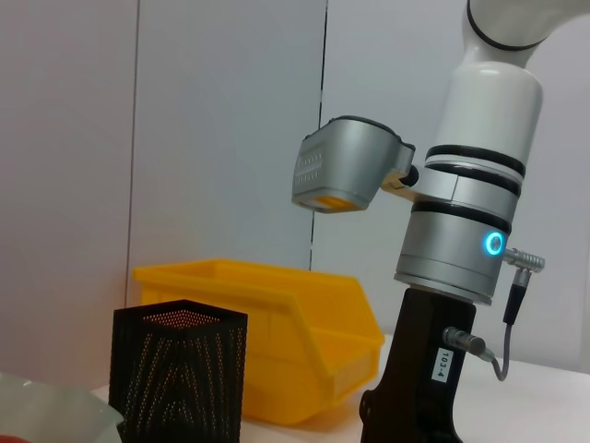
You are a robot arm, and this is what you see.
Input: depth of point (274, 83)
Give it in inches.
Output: Approx. 30.9 in
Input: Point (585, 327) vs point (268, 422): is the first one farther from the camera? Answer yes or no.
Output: Yes
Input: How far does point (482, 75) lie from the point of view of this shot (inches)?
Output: Approx. 13.9 in
